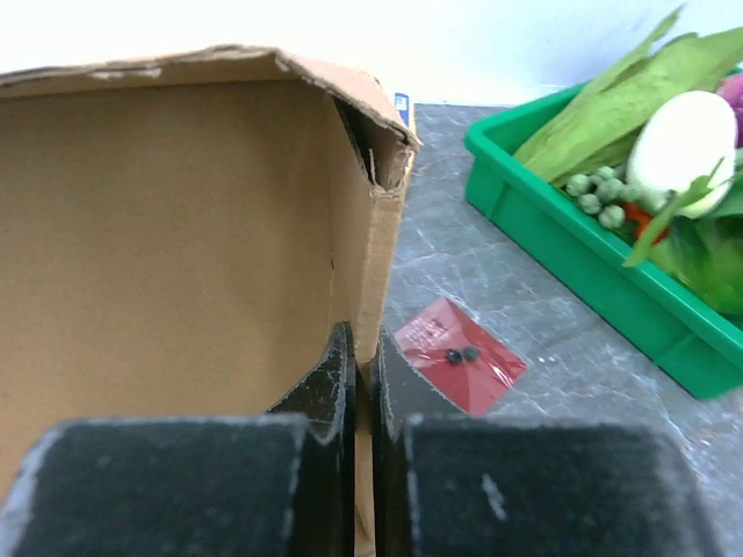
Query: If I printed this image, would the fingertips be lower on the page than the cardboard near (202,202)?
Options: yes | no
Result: yes
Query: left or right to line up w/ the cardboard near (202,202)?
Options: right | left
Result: left
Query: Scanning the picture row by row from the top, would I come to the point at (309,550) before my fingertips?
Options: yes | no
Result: no
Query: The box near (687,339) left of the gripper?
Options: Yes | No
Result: No
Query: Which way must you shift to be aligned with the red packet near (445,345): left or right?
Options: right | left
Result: right
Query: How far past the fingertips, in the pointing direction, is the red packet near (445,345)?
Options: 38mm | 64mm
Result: 64mm
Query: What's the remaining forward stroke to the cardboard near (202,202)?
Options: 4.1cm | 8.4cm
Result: 4.1cm
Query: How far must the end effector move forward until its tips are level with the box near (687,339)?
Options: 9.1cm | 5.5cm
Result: 5.5cm
